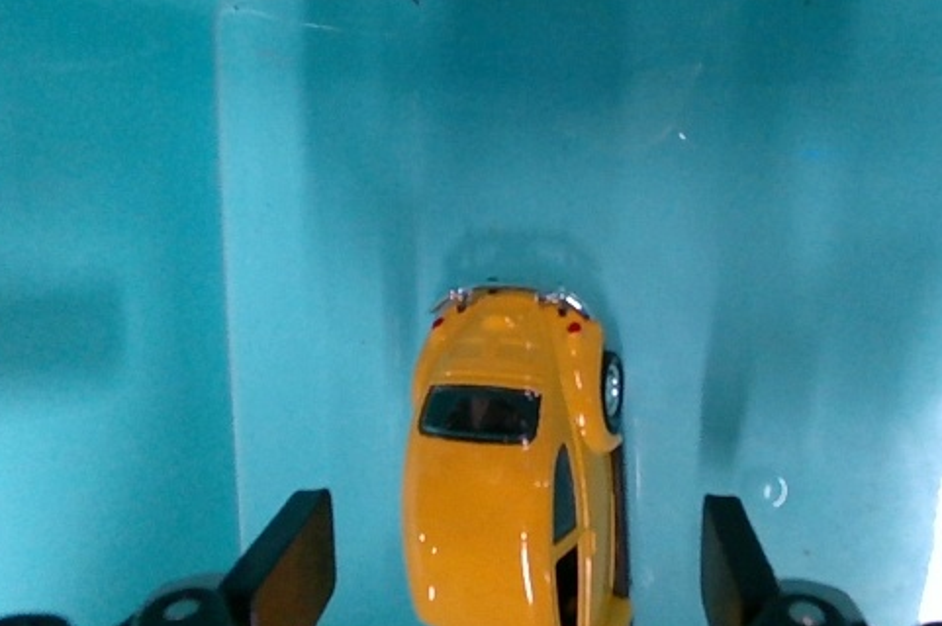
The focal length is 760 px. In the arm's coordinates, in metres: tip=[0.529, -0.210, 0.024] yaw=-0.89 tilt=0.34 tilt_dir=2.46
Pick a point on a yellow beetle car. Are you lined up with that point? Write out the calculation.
Yellow beetle car: pixel (514, 509)
Where the gripper would land: (522, 523)
Offset right in the image ≈ 0.003 m
Offset up in the image ≈ 0.010 m
Image right, in the arm's axes = (cos(yaw), sin(yaw)) = (cos(-0.89), sin(-0.89)) = (0.629, -0.777)
Image up, in the arm's axes = (-sin(yaw), cos(yaw)) = (0.777, 0.629)
Move = offset right × image right + offset up × image up = 0.003 × (0.629, -0.777) + 0.010 × (0.777, 0.629) = (0.010, 0.004) m
Target = tip + move = (0.529, -0.210) + (0.010, 0.004) = (0.539, -0.206) m
Distance to move = √(0.010² + 0.004²) = 0.011 m
Lined up (within 0.02 m)? 0.011 < 0.02, so yes
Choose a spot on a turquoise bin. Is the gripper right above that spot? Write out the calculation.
Turquoise bin: pixel (882, 267)
Where the gripper would land: (522, 523)
Offset right in the image ≈ 0.070 m
Offset up in the image ≈ 0.056 m
Image right, in the arm's axes = (cos(yaw), sin(yaw)) = (cos(-0.89), sin(-0.89)) = (0.629, -0.777)
Image up, in the arm's axes = (-sin(yaw), cos(yaw)) = (0.777, 0.629)
Move = offset right × image right + offset up × image up = 0.070 × (0.629, -0.777) + 0.056 × (0.777, 0.629) = (0.088, -0.019) m
Target = tip + move = (0.529, -0.210) + (0.088, -0.019) = (0.617, -0.229) m
Distance to move = √(0.088² + (-0.019)²) = 0.090 m
Lined up (within 0.02 m)? 0.090 ≥ 0.02, so no
